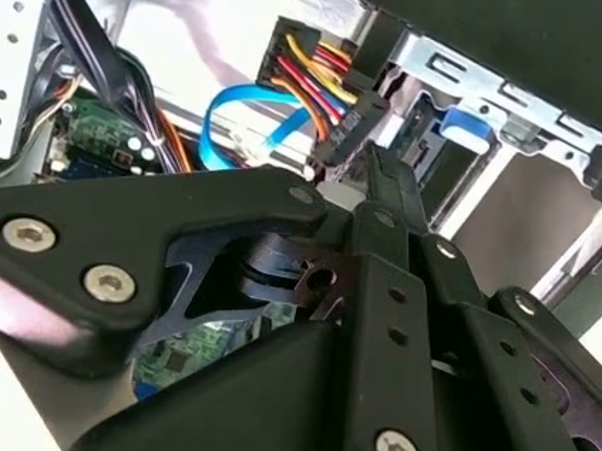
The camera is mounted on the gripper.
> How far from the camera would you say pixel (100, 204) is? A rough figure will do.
Approx. 3 in.
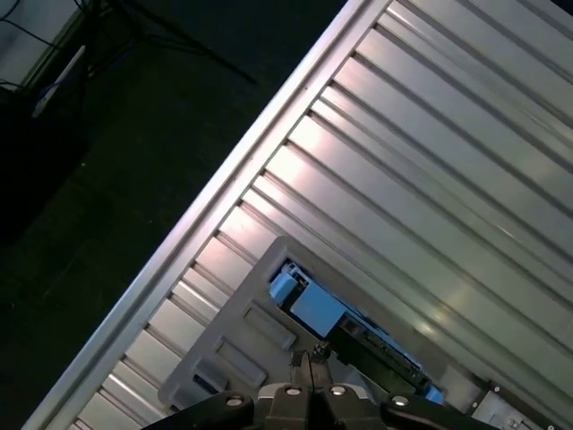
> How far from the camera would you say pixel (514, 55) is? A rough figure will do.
Approx. 15 in.
